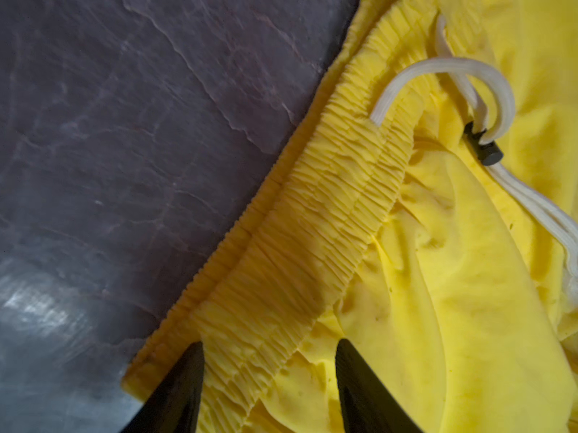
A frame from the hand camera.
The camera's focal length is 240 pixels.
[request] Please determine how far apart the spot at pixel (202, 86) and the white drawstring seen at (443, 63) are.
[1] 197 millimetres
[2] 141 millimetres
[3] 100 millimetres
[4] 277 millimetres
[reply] 3
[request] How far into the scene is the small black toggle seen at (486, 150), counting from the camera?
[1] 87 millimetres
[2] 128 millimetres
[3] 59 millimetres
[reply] 2
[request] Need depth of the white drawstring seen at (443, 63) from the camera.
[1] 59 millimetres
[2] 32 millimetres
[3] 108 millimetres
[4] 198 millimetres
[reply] 3
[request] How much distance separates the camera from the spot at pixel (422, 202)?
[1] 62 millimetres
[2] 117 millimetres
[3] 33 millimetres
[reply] 2
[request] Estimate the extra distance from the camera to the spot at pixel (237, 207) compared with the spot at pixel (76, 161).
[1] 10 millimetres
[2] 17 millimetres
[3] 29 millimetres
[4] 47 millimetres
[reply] 3
